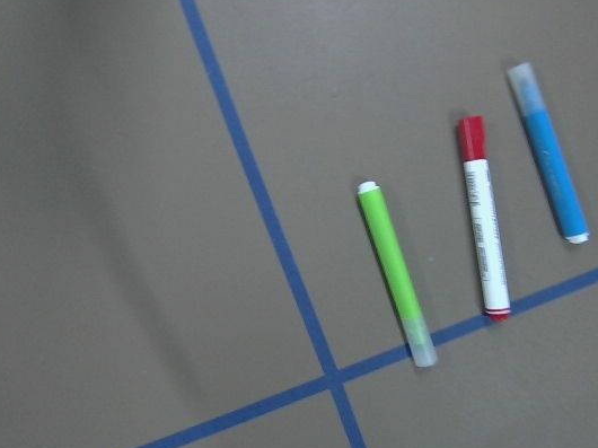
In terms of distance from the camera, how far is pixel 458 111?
37.8 centimetres

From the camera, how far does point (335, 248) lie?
37.0cm

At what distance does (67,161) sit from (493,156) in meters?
0.300

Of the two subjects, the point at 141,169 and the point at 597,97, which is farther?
the point at 597,97

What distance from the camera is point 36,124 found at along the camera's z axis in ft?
1.175

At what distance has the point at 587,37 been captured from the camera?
0.386m

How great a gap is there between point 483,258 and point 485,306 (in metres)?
0.035

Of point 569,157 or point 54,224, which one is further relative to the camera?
point 569,157

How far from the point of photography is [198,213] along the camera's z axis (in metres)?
0.364

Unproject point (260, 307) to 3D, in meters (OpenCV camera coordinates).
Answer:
(-0.027, 0.058, 0.365)

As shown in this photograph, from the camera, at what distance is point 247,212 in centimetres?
36.6

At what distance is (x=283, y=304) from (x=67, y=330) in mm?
147

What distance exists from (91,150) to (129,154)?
2.5cm

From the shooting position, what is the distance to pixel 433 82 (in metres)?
0.377

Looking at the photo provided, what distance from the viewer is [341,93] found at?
37.3 cm

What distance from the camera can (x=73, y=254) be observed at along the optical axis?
35.8cm

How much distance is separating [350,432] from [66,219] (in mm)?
246

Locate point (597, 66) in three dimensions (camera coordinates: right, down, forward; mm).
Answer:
(222, -118, 386)

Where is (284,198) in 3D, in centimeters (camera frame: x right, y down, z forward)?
(-1.0, -1.8, 36.8)

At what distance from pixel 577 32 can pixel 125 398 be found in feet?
1.371

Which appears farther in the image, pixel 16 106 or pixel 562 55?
pixel 562 55
